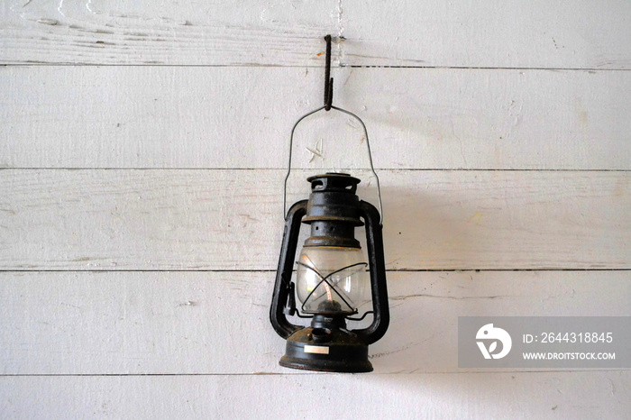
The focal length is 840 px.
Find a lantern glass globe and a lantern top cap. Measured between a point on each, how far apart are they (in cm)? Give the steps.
Lantern glass globe: pixel (332, 279), depth ≈ 107.4 cm
Lantern top cap: pixel (333, 182), depth ≈ 108.0 cm
Gap across the image ≈ 12.5 cm
Depth gap = 108.0 − 107.4 = 0.6 cm
Distance = √(gap across the image² + depth gap²) = √(12.5² + 0.6²) = 12.5 cm
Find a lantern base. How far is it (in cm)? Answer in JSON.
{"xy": [326, 351], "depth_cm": 103.2}
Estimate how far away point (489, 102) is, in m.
1.190
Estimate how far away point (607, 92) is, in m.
1.196
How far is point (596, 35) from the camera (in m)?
1.202
